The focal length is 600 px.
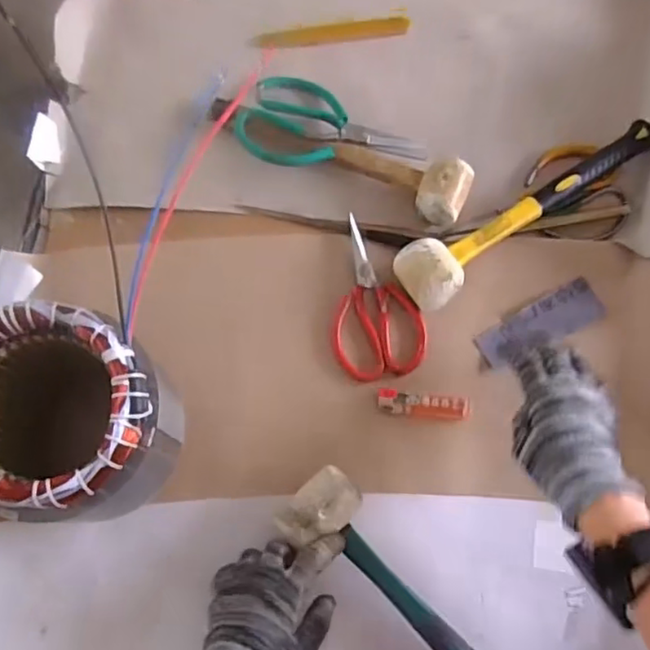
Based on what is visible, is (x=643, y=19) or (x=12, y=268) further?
(x=643, y=19)

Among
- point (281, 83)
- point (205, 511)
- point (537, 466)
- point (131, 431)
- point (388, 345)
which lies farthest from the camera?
point (281, 83)

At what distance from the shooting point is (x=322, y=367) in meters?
0.56

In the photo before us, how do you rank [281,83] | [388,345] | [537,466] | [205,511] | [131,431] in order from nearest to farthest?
[131,431], [537,466], [205,511], [388,345], [281,83]

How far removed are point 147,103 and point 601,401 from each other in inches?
20.10

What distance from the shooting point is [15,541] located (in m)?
0.49

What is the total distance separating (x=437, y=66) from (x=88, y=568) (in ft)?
1.92

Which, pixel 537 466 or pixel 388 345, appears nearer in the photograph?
pixel 537 466

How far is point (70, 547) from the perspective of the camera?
19.22 inches

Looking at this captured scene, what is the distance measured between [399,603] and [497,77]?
0.52 meters

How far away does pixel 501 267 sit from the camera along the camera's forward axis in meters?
0.59

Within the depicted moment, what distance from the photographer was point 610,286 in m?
0.59

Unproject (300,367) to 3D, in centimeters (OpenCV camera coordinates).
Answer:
(-2.3, 4.3, 55.7)

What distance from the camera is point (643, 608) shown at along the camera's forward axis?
37.6 cm

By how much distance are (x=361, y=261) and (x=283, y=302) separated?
8.3 cm

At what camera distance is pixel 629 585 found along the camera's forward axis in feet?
1.25

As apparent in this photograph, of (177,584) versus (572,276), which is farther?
(572,276)

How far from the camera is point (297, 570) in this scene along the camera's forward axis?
1.456ft

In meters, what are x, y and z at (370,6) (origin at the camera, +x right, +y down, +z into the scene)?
(0.047, -0.332, 0.692)

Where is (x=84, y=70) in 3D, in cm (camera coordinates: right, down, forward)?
(-24.0, -24.7, 62.7)

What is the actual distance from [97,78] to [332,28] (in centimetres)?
24.6

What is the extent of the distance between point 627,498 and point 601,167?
323 mm

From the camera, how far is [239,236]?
1.917 ft
